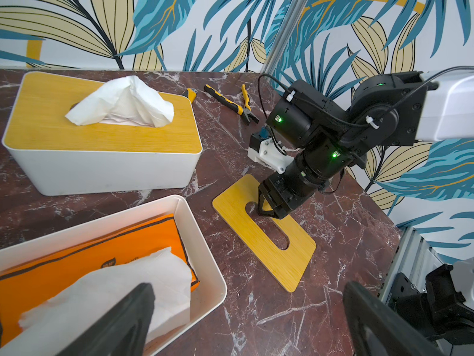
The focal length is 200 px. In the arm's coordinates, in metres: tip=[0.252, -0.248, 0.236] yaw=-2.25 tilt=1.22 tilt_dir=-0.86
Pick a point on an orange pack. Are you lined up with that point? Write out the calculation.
Orange pack: pixel (30, 283)
Going straight down, the gripper lands at: (185, 325)
Gap right in the picture ≈ -0.135 m
Gap up in the picture ≈ 0.024 m
Picture right, in the arm's axes = (cos(yaw), sin(yaw)) = (cos(-2.25), sin(-2.25)) = (-0.628, -0.778)
Picture up, in the arm's axes = (-sin(yaw), cos(yaw)) = (0.778, -0.628)
Move = gap right × picture right + gap up × picture up = -0.135 × (-0.628, -0.778) + 0.024 × (0.778, -0.628) = (0.103, 0.090) m
Goal = tip + move = (0.252, -0.248) + (0.103, 0.090) = (0.355, -0.158) m
Distance to move = √(0.103² + 0.090²) = 0.137 m
Lined up (within 0.02 m)? 0.137 ≥ 0.02, so no
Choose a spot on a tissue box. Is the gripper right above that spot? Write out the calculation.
Tissue box: pixel (71, 158)
Going straight down, the gripper lands at: (185, 325)
Gap right in the picture ≈ -0.162 m
Gap up in the picture ≈ 0.145 m
Picture right, in the arm's axes = (cos(yaw), sin(yaw)) = (cos(-2.25), sin(-2.25)) = (-0.628, -0.778)
Picture up, in the arm's axes = (-sin(yaw), cos(yaw)) = (0.778, -0.628)
Move = gap right × picture right + gap up × picture up = -0.162 × (-0.628, -0.778) + 0.145 × (0.778, -0.628) = (0.215, 0.035) m
Goal = tip + move = (0.252, -0.248) + (0.215, 0.035) = (0.467, -0.213) m
Distance to move = √(0.215² + 0.035²) = 0.218 m
Lined up (within 0.02 m)? 0.218 ≥ 0.02, so no
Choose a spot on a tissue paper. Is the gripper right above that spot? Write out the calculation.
Tissue paper: pixel (125, 101)
Going straight down, the gripper lands at: (185, 325)
Gap right in the picture ≈ -0.127 m
Gap up in the picture ≈ 0.205 m
Picture right, in the arm's axes = (cos(yaw), sin(yaw)) = (cos(-2.25), sin(-2.25)) = (-0.628, -0.778)
Picture up, in the arm's axes = (-sin(yaw), cos(yaw)) = (0.778, -0.628)
Move = gap right × picture right + gap up × picture up = -0.127 × (-0.628, -0.778) + 0.205 × (0.778, -0.628) = (0.239, -0.030) m
Goal = tip + move = (0.252, -0.248) + (0.239, -0.030) = (0.491, -0.278) m
Distance to move = √(0.239² + (-0.030)²) = 0.241 m
Lined up (within 0.02 m)? 0.241 ≥ 0.02, so no
